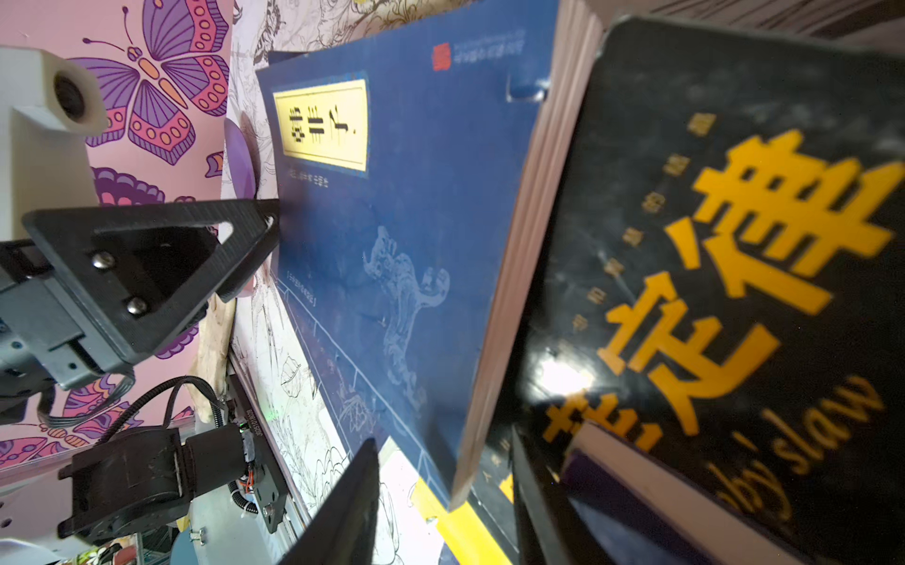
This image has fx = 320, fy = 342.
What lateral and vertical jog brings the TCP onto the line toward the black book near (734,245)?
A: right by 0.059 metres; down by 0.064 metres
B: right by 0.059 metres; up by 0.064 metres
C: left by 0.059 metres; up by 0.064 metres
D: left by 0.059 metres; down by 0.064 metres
B: right by 0.059 metres; up by 0.064 metres

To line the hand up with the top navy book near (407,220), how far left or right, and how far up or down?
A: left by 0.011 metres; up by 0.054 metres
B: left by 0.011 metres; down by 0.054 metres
A: left by 0.011 metres; up by 0.054 metres

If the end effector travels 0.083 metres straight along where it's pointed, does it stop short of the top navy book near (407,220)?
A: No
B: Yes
A: No

